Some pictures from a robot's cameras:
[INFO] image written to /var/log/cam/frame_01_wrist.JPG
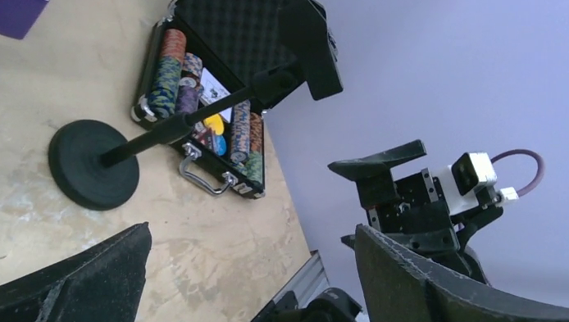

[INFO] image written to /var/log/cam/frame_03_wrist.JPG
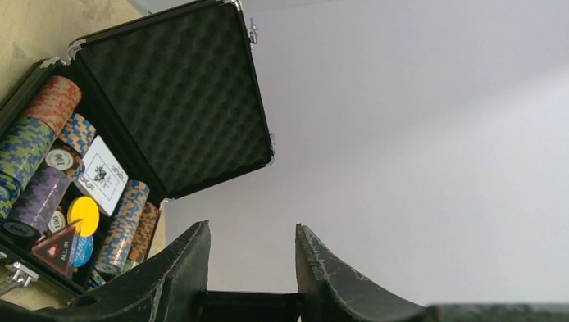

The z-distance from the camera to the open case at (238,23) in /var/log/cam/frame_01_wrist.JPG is 647 millimeters.
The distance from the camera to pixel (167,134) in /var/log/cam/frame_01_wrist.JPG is 346 millimeters.
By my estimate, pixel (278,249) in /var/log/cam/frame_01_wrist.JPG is 729 millimeters from the camera.
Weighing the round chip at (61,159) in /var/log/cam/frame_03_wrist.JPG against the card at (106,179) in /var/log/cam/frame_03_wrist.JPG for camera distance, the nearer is the round chip.
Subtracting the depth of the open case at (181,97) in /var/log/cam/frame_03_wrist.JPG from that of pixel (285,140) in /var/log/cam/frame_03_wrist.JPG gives 208 millimeters.
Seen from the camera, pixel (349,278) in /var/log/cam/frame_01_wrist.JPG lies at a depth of 863 millimeters.
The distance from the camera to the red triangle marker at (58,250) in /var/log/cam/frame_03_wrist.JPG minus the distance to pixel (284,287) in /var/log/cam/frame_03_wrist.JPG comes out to -292 millimeters.
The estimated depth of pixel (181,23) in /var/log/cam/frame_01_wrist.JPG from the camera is 599 millimeters.
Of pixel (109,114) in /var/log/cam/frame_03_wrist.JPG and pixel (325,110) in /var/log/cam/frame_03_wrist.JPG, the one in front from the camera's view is pixel (109,114) in /var/log/cam/frame_03_wrist.JPG.
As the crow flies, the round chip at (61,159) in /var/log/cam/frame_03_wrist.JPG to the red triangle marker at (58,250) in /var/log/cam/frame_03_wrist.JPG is 101 millimeters.
